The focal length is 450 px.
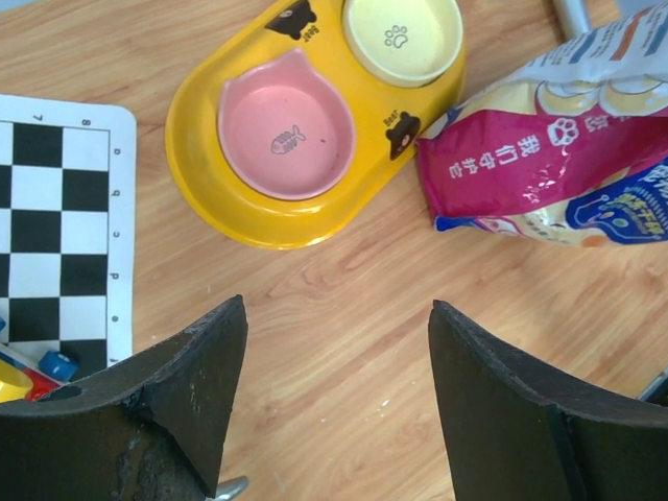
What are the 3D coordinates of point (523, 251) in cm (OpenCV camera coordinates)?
(23.3, 0.1, 55.0)

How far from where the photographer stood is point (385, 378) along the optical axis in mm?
479

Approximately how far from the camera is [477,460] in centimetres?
9.6

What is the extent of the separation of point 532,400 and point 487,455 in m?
0.026

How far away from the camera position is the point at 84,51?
1.338 feet

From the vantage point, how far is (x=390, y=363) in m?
0.482

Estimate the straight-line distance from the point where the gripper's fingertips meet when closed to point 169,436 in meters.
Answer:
0.076

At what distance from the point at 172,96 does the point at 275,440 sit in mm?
345

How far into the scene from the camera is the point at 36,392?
33.2 cm

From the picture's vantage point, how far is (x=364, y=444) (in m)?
0.466

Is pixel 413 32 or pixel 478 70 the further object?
pixel 478 70

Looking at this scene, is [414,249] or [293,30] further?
[414,249]

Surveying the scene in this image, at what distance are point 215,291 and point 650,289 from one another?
0.586 meters

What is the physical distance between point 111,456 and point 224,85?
1.257 feet

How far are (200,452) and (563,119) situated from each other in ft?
1.165

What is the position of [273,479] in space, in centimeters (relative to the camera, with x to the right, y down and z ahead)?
(-5.8, 22.2, 43.4)

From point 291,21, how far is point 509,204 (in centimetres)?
26.9

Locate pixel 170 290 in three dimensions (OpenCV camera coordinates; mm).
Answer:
(-150, 37, 416)

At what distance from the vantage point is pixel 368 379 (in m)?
0.473

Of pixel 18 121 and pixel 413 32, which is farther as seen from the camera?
pixel 413 32

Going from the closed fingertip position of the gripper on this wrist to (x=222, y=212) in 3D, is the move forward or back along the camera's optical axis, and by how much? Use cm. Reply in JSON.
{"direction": "forward", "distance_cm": 27.2}

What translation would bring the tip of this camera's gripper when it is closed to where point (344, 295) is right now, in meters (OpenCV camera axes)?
(0.010, 0.029, 0.322)

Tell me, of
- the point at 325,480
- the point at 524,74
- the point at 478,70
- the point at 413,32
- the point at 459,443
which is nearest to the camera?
the point at 459,443

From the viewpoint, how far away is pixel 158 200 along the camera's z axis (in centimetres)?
41.8

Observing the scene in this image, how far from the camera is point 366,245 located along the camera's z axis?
0.483 m

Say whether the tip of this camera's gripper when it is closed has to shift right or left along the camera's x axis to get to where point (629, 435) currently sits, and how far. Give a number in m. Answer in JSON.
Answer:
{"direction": "right", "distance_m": 0.031}

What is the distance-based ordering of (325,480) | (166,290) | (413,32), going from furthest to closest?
(413,32) → (325,480) → (166,290)
